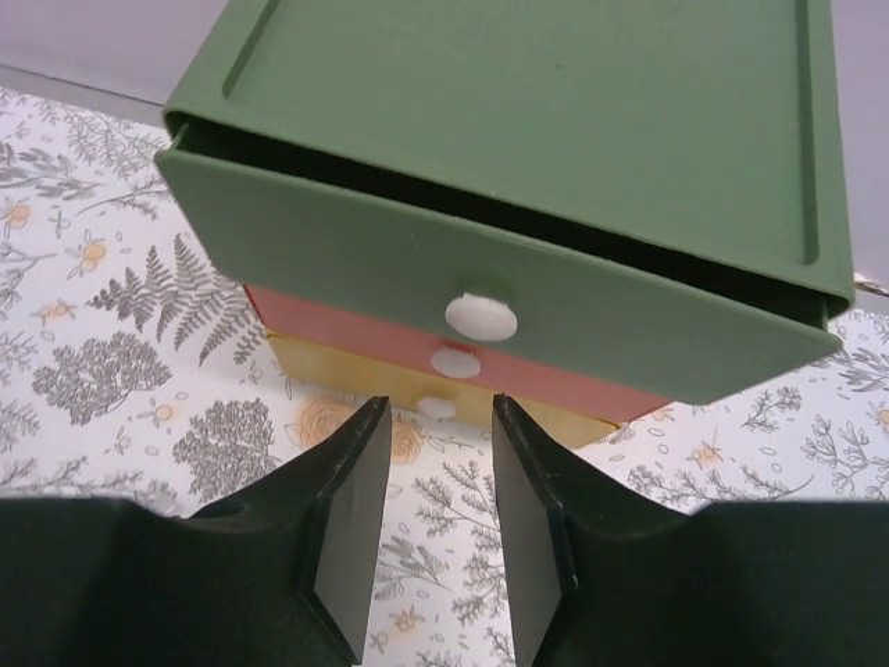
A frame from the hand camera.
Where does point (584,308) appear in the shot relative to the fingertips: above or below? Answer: above
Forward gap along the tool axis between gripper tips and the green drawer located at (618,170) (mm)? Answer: 49 millimeters
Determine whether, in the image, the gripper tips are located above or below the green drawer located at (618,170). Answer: below
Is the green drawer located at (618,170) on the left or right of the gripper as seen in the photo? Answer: right
